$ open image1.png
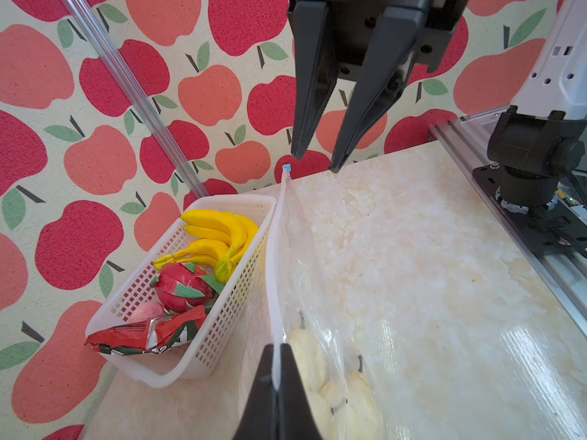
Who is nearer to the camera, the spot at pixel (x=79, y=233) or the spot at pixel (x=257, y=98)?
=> spot at pixel (x=79, y=233)
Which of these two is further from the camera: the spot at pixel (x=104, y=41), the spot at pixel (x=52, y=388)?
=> spot at pixel (x=104, y=41)
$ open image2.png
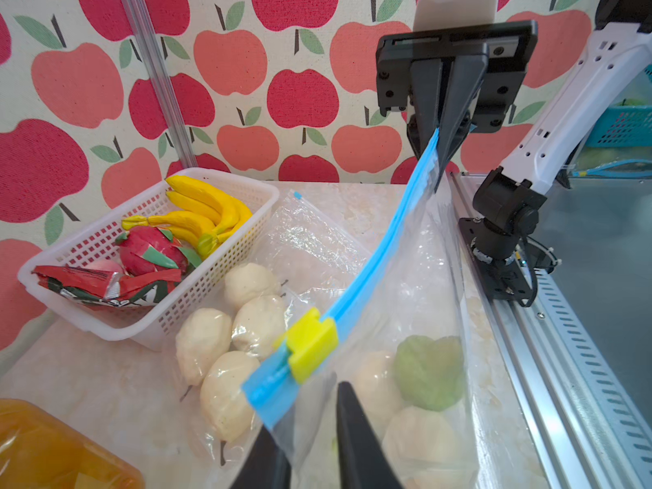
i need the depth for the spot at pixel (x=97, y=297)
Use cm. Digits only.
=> 31.2
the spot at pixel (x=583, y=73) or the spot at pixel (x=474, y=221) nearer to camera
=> spot at pixel (x=583, y=73)
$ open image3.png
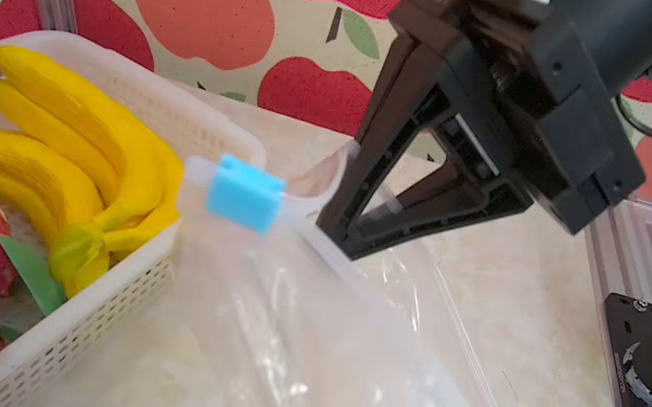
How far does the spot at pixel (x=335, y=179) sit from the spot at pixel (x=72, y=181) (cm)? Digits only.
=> 33.7
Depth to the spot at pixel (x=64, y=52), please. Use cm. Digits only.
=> 53.2
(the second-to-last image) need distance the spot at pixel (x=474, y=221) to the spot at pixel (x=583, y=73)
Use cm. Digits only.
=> 28.0
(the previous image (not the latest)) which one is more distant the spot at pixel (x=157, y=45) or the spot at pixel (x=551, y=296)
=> spot at pixel (x=157, y=45)
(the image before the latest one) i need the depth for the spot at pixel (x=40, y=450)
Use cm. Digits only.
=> 18.5
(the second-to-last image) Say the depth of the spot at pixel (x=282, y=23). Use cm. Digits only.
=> 60.3
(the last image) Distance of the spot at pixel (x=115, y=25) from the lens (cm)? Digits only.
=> 78.7
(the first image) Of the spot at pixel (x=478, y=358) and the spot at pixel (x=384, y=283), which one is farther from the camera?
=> spot at pixel (x=384, y=283)
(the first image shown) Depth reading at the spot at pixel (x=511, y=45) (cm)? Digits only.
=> 55.6
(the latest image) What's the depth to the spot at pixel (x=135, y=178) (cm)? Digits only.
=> 43.5
